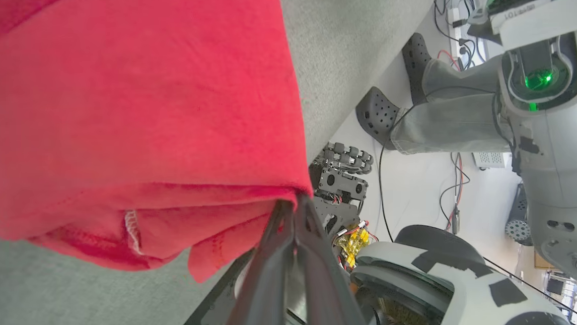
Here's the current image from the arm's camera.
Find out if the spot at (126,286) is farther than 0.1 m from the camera yes
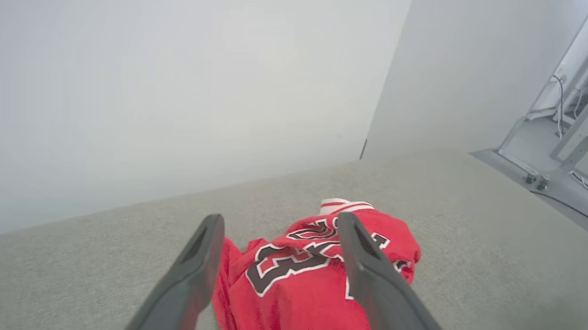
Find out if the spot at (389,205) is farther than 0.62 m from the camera no
